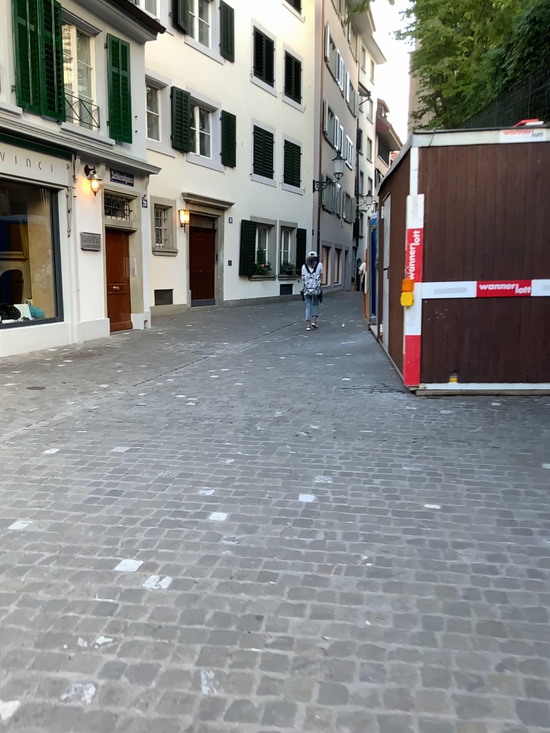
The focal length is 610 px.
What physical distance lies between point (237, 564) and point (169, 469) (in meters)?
1.35

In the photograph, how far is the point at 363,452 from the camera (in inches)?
161

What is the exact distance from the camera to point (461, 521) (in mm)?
2973

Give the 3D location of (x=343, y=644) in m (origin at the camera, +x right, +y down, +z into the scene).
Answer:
(0.23, 0.96, 2.04)

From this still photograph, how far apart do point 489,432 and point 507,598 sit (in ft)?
7.68

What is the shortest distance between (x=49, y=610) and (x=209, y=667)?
0.73 metres

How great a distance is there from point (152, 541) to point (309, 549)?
0.74 m

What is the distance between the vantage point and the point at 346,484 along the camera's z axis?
3525 mm

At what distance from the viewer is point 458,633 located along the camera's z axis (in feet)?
6.86

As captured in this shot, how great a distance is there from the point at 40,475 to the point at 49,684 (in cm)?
208

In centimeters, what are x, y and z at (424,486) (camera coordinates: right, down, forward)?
(85, 72, 344)

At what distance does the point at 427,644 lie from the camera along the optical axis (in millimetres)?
2029

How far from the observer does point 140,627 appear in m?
2.16

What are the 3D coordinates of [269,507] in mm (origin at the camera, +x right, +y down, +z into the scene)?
(-24, 786, 3229)

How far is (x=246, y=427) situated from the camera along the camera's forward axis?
482cm

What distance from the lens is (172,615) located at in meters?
2.23

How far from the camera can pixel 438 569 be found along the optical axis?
2.52 meters
